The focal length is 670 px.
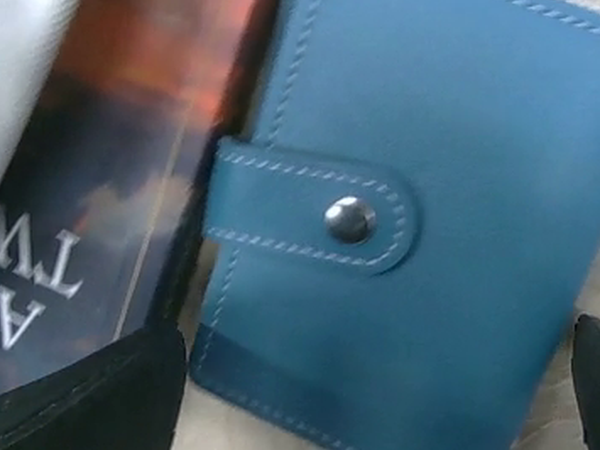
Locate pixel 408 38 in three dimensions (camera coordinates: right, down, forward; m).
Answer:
(0.020, -0.035, 0.125)

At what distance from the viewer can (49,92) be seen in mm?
145

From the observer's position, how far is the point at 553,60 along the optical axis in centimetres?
11.9

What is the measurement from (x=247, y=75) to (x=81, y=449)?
0.078m

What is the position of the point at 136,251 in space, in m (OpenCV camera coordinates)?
(-0.035, 0.006, 0.148)

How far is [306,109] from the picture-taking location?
0.436 feet

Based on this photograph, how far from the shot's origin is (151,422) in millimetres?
129

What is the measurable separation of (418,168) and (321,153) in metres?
0.019

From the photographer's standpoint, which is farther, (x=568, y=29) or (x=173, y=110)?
(x=173, y=110)

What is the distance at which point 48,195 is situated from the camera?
150 millimetres

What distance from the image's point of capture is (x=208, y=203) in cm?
14.5

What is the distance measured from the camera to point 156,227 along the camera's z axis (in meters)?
0.146

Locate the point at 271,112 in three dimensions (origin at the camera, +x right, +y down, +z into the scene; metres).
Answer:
(-0.005, -0.022, 0.135)

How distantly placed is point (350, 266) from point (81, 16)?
73 mm

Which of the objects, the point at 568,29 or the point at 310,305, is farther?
the point at 310,305

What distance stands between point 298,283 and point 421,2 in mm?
60

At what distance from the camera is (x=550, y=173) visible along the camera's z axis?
0.400 feet

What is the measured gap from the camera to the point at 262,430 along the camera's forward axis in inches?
6.68

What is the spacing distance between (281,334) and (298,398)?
15mm
